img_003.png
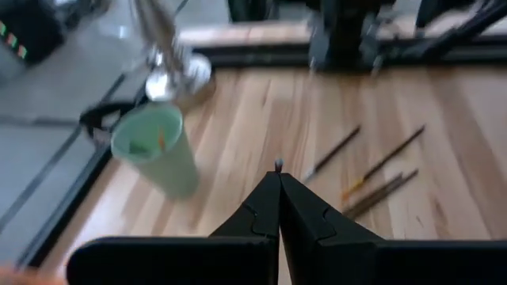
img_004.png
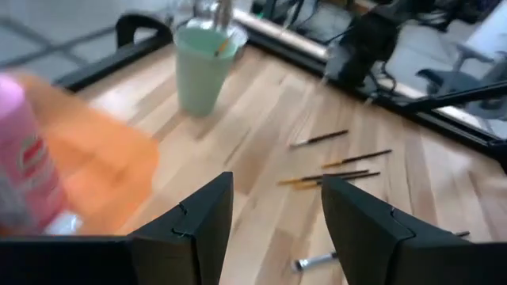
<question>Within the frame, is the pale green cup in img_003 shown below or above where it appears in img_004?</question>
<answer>Below</answer>
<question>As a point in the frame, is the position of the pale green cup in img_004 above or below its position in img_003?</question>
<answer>Above</answer>
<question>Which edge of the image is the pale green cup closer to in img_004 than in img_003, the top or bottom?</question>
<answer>Top</answer>
